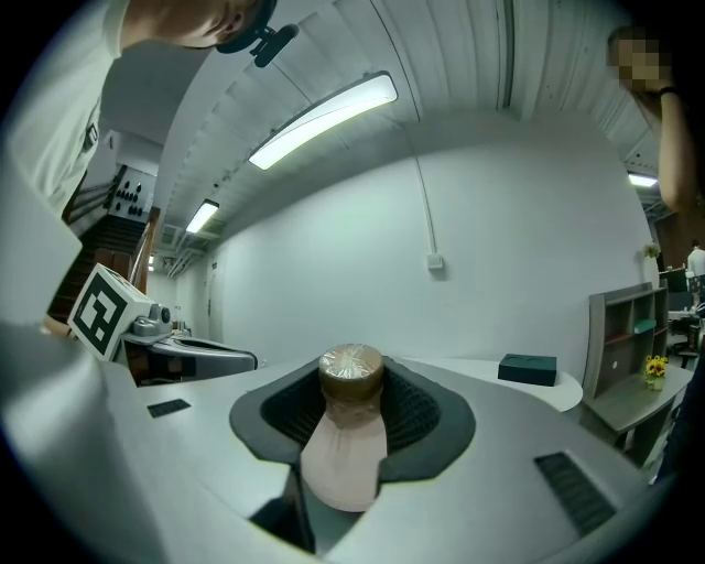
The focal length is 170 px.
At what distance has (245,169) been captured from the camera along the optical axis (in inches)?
61.62

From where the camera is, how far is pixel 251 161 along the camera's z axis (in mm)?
1092

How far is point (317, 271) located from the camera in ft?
4.673

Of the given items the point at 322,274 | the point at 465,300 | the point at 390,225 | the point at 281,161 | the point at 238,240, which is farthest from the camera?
the point at 238,240

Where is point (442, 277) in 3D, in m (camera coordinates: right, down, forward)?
(0.541, -0.016, 0.952)

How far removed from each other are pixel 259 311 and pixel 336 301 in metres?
1.148

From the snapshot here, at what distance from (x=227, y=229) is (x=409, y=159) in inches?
127.97

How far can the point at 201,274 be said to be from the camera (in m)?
3.399

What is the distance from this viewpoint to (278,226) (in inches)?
70.66

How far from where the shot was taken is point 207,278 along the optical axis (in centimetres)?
307.8

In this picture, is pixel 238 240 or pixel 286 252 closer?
pixel 286 252

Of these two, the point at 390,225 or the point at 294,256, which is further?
the point at 294,256

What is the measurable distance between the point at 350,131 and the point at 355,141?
124mm

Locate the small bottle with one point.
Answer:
[344, 447]

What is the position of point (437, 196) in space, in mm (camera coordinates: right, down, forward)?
(569, -565, 994)

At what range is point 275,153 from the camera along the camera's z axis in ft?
3.493

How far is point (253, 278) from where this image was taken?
1.953 meters

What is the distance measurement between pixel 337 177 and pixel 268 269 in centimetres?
124.6
